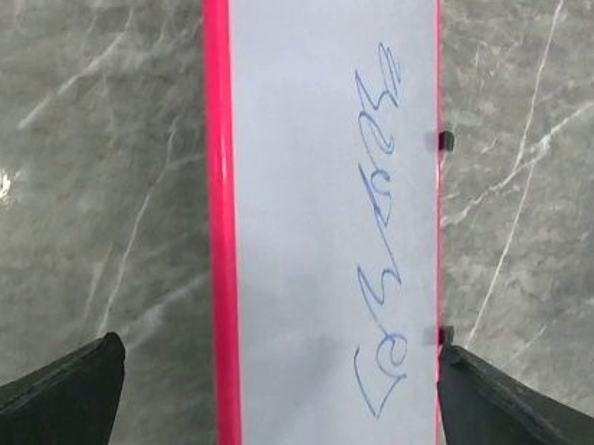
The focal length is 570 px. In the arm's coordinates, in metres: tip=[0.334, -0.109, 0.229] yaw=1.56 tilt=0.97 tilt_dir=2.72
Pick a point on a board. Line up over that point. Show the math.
Board: pixel (318, 226)
Spot straight below the gripper: (251, 346)
Gap right in the image ≈ 0.043 m
Gap up in the image ≈ 0.039 m
Image right, in the arm's axes = (cos(yaw), sin(yaw)) = (cos(1.56), sin(1.56)) = (0.011, 1.000)
Image up, in the arm's axes = (-sin(yaw), cos(yaw)) = (-1.000, 0.011)
Move = gap right · image right + gap up · image up = 0.043 · (0.011, 1.000) + 0.039 · (-1.000, 0.011) = (-0.039, 0.043) m
Goal = tip + move = (0.334, -0.109) + (-0.039, 0.043) = (0.295, -0.066) m
Distance to move = √((-0.039)² + 0.043²) = 0.058 m
Already lined up (within 0.02 m)? 0.058 ≥ 0.02, so no
